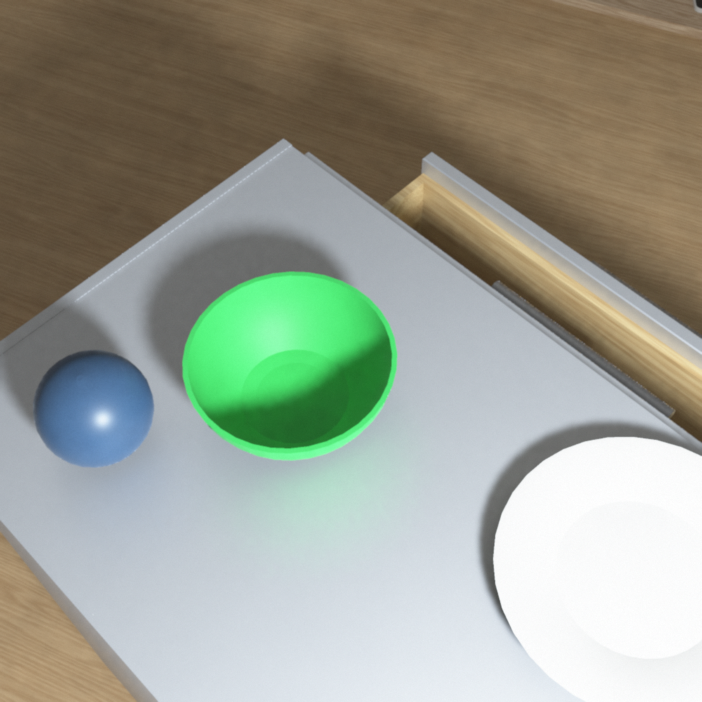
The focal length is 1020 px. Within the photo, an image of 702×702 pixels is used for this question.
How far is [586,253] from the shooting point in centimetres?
136.5

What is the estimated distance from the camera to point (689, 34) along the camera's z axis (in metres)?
1.59

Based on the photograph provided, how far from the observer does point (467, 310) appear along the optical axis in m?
0.66

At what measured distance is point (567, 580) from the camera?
0.56 m

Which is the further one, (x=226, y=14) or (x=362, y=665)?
(x=226, y=14)

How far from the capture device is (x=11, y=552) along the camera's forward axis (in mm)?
1153

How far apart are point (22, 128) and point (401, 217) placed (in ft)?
2.72

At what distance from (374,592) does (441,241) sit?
17.79 inches

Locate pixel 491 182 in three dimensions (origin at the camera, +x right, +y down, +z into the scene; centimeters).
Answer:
(19.7, -23.6, 143.6)

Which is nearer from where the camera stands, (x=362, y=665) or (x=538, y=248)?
(x=362, y=665)

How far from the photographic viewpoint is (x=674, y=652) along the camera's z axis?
53.7 cm

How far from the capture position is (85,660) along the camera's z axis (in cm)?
108.5

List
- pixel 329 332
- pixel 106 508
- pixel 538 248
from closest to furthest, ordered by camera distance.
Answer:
pixel 106 508 < pixel 329 332 < pixel 538 248

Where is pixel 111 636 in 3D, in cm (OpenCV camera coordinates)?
(-12.9, 15.4, 55.2)

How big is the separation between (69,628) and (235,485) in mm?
600

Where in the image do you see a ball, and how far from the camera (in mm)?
[93,408], 557 mm

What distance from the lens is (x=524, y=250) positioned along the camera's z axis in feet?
2.82

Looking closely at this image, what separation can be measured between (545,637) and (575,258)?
14.97 inches
